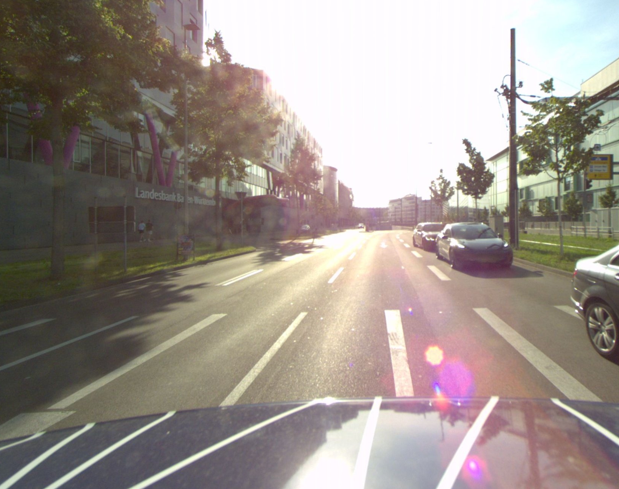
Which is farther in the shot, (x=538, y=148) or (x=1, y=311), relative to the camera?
(x=538, y=148)

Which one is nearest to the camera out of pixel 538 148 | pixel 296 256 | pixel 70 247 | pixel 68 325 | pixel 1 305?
pixel 68 325

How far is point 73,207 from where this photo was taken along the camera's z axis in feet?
84.5

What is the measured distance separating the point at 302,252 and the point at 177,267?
735 centimetres

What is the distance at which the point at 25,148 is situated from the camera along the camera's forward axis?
24.6 m

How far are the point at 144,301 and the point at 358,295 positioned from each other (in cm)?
496

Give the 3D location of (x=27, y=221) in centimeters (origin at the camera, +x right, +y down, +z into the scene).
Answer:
(-1525, -142, 2298)

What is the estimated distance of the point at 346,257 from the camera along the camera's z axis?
16.5 metres

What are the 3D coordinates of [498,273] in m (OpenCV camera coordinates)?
(5.78, 0.91, 9.55)

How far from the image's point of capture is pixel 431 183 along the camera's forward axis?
3161 cm

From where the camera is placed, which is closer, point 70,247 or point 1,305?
point 1,305

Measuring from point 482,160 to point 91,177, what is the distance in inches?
1029

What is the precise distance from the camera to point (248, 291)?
9.45 meters

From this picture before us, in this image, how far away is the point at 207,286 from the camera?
1042 cm

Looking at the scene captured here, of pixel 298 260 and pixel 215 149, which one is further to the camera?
pixel 215 149

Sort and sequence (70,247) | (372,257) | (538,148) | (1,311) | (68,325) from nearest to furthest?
(68,325), (1,311), (538,148), (372,257), (70,247)

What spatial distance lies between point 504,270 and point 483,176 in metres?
11.5

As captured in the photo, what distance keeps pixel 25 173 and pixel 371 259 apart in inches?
801

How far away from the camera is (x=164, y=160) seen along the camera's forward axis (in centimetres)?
3682

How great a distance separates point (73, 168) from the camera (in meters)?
27.6

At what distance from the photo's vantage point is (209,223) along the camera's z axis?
42.9 m

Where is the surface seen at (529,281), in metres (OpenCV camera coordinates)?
(5.74, 1.00, 8.05)

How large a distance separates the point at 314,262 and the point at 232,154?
9665 mm
